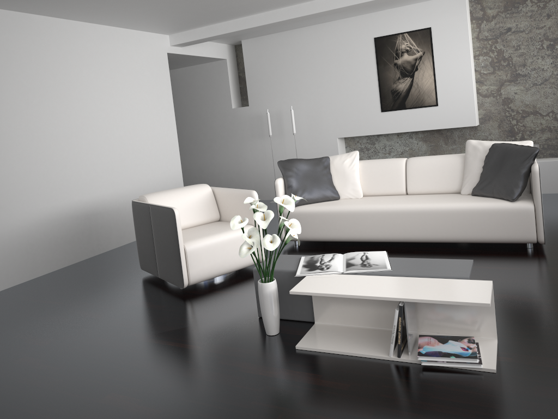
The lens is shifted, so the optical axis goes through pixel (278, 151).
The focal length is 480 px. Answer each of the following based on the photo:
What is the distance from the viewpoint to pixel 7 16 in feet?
14.5

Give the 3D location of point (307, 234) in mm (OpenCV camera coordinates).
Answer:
(266, 771, 4461)

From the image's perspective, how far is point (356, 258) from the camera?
2.90 m

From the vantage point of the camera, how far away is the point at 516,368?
6.99ft

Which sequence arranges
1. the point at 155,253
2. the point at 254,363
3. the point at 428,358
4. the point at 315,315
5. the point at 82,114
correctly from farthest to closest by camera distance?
the point at 82,114 > the point at 155,253 > the point at 315,315 > the point at 254,363 > the point at 428,358

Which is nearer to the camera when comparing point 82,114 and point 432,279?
point 432,279

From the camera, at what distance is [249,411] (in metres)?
2.04

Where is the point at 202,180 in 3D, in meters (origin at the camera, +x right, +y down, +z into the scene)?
(-1.29, 0.48, 8.06)

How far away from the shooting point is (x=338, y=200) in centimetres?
466

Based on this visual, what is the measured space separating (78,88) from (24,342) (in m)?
2.82

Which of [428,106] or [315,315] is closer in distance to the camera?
[315,315]

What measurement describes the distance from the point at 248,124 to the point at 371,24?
7.88 feet

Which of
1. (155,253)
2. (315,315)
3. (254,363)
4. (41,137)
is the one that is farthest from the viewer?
(41,137)

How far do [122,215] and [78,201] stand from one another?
0.63m

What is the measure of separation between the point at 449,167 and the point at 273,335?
2521mm

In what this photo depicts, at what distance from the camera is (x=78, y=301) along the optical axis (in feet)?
12.1

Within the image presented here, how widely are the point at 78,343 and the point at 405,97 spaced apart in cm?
486

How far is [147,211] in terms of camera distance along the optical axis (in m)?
3.90

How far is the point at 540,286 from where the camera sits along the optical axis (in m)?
3.00

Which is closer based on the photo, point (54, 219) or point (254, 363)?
point (254, 363)

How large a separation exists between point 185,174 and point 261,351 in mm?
5903

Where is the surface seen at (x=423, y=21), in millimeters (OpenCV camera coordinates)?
(1847, -1661, 6124)

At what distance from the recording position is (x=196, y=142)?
8.03 m
